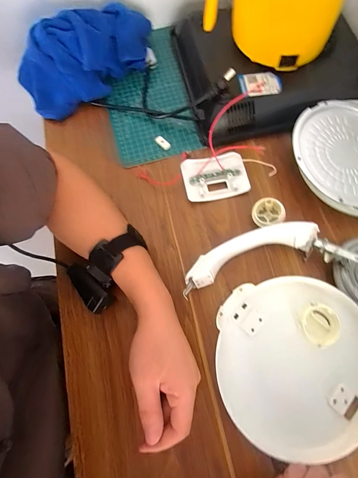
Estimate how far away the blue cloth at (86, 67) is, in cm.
43.4
